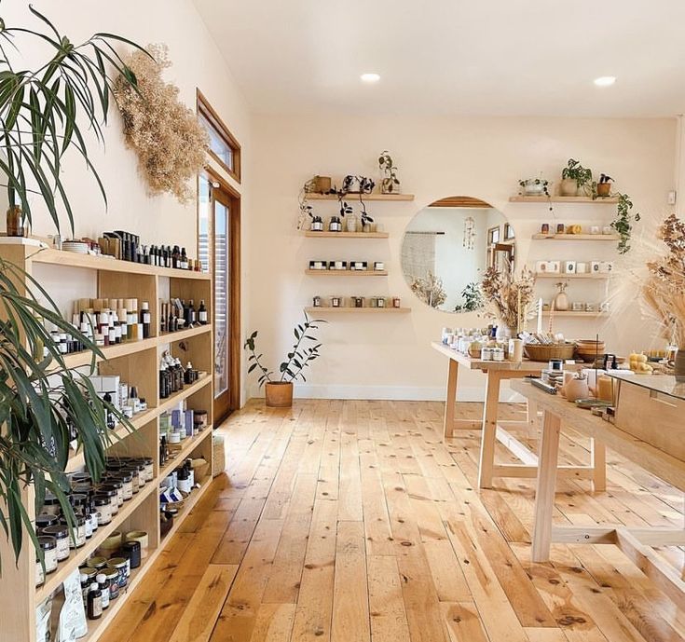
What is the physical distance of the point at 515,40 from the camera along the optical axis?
14.5 feet

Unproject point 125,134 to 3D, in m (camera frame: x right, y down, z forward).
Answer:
(-0.98, -0.85, 2.86)

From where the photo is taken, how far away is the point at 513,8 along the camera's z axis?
12.9 ft

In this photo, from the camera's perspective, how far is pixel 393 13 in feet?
13.1

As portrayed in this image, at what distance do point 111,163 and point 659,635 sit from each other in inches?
108

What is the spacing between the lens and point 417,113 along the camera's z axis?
6.23 metres

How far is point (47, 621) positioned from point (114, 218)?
5.39 feet

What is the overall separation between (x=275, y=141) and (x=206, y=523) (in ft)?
14.3

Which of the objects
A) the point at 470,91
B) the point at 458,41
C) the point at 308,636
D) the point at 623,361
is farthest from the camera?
the point at 470,91

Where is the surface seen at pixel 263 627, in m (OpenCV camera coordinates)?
(-0.26, 1.01, 2.09)

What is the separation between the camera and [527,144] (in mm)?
6328

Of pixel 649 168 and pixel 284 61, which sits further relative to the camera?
pixel 649 168

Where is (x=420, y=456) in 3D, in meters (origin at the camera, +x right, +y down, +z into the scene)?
(0.53, 0.92, 4.30)

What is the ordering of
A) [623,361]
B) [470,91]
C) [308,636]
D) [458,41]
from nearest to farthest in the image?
1. [308,636]
2. [623,361]
3. [458,41]
4. [470,91]

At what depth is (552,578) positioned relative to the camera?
248 cm

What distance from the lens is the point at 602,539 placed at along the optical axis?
2.50 meters

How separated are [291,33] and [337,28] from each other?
33 centimetres

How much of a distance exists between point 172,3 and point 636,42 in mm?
3133

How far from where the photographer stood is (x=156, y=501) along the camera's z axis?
8.49 ft

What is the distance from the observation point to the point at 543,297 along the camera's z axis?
6383 millimetres

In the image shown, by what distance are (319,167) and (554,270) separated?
8.47 ft

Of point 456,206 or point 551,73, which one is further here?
point 456,206

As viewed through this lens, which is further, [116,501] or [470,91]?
[470,91]
